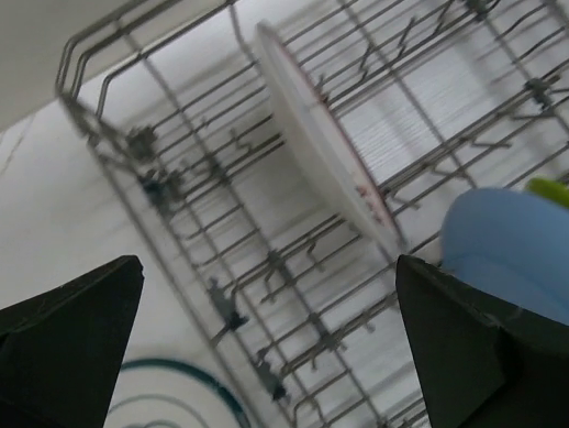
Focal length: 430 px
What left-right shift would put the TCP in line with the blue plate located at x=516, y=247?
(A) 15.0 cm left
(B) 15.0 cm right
B
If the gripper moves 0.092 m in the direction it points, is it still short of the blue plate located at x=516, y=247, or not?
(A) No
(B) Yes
A
